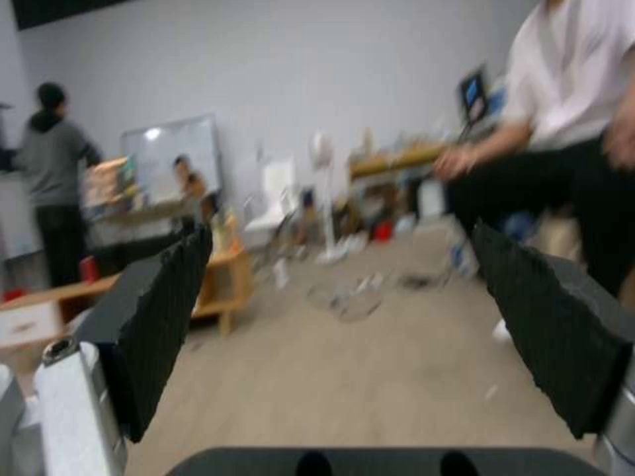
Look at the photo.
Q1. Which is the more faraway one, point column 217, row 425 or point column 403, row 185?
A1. point column 403, row 185

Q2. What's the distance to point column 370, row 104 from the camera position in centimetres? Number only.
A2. 463

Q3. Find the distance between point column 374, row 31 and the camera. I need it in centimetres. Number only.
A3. 457

